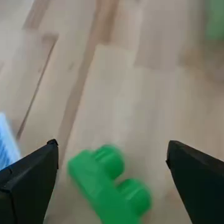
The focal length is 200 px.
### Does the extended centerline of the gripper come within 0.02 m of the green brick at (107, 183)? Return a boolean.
false

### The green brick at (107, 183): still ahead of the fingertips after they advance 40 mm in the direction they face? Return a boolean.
false

